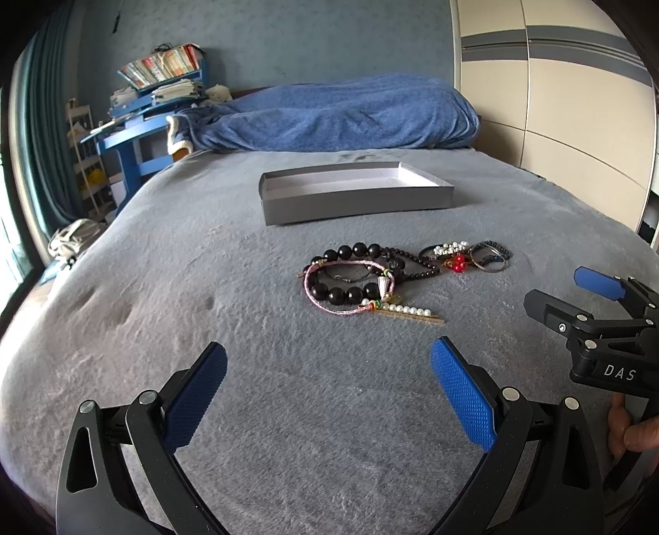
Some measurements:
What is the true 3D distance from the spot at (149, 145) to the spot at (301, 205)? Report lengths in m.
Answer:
1.944 metres.
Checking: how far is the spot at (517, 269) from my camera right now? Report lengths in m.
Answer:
0.233 metres.
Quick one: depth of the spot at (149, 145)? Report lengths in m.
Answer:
1.401 metres.
